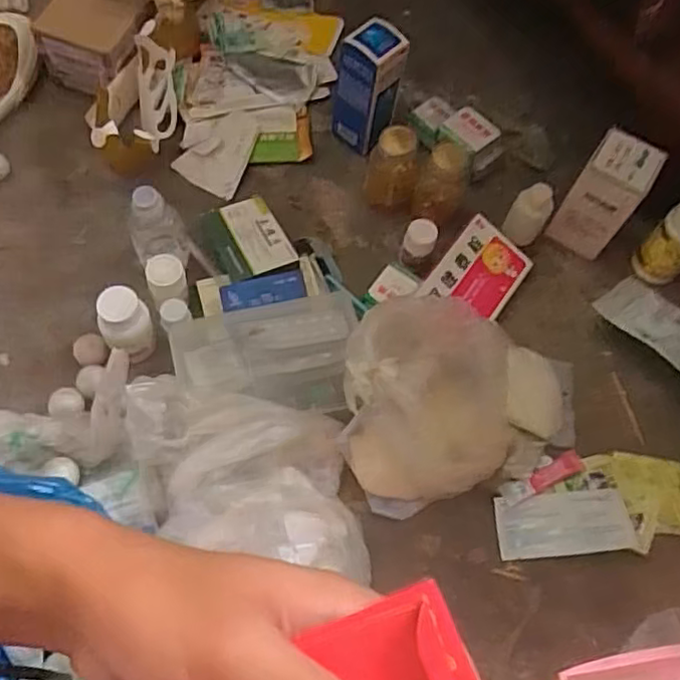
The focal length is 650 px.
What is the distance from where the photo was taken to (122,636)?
203 mm

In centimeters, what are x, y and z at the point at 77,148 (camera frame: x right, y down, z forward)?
(-30.2, -22.1, 73.2)

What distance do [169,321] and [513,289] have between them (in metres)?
0.351

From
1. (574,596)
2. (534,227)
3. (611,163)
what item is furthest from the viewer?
(534,227)

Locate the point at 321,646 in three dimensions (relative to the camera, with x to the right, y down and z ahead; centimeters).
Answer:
(-0.6, 10.0, 21.3)

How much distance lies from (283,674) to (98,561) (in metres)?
0.072

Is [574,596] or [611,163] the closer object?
[574,596]

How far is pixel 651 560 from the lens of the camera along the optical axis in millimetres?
589

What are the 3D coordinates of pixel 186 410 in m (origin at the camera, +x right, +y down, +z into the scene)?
(-0.123, 0.056, 0.515)

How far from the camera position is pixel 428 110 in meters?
0.745

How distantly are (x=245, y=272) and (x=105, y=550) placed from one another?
1.486 ft

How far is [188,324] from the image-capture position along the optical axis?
1.956 ft

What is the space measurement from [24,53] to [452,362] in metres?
0.608

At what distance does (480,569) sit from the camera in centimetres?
57.3

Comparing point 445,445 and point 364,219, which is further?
point 364,219

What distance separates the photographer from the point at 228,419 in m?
0.522

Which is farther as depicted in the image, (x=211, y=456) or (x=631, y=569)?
(x=631, y=569)

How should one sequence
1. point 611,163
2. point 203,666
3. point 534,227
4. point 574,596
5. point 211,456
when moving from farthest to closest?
point 534,227, point 611,163, point 574,596, point 211,456, point 203,666

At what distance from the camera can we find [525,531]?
584 millimetres

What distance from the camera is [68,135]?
2.426ft

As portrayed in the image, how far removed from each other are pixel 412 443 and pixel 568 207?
310 millimetres

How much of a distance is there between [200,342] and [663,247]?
1.542 ft

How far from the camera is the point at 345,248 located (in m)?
0.699
